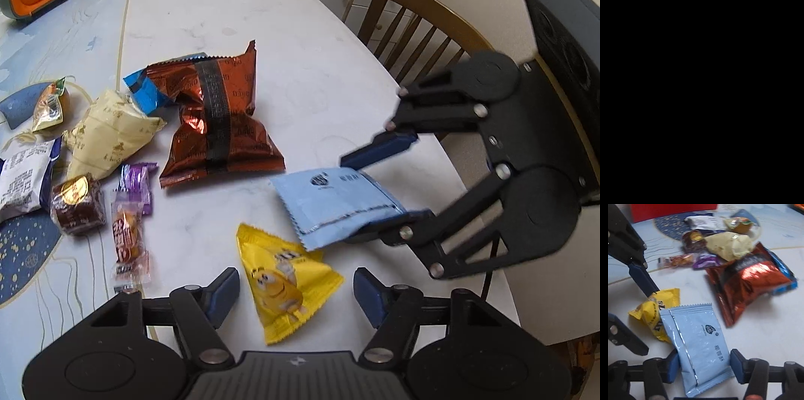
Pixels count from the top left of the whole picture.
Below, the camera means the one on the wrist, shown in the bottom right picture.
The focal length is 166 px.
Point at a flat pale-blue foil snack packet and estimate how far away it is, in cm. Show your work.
Pixel: (696, 339)
Endpoints: (685, 305), (712, 386)
Apparent size = √((712 - 685)² + (386 - 305)²) = 85 px
Physical size ≈ 7.5 cm
Distance = focal length × physical size / apparent size = 166 × 7.5 / 85 = 14.6 cm
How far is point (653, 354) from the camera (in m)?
0.170
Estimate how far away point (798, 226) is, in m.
0.372
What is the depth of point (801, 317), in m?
0.214
